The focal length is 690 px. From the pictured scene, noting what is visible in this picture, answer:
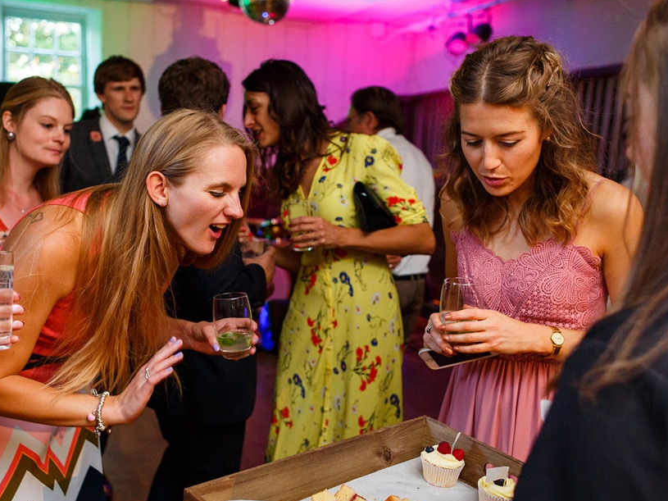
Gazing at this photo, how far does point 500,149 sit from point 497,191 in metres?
0.11

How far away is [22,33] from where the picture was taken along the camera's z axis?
25.3ft

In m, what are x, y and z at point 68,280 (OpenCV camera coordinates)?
(-0.62, 0.07, 1.56)

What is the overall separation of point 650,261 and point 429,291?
7.19 m

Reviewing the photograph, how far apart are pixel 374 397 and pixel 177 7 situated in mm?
6855

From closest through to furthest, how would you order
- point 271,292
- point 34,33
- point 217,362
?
1. point 217,362
2. point 271,292
3. point 34,33

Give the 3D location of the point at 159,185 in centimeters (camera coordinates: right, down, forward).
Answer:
(-45, -17, 174)

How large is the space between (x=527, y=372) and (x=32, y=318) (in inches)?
48.4

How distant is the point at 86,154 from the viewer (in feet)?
12.4

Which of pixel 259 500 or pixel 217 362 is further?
pixel 217 362

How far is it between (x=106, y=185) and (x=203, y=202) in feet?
0.89

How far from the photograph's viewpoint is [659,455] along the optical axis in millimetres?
649

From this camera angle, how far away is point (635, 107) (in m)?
0.81

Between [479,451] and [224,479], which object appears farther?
[479,451]

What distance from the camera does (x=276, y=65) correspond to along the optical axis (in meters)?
2.88

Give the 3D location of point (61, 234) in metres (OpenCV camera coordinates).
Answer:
(-0.62, -0.04, 1.53)

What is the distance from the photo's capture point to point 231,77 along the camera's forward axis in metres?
8.73

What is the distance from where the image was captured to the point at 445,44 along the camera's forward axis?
856 cm

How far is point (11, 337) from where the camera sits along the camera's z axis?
136cm

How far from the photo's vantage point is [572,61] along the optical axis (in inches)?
262

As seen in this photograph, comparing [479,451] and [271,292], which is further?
[271,292]

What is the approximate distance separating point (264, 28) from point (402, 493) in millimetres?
8142

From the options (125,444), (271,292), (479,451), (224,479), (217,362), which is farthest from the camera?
(125,444)
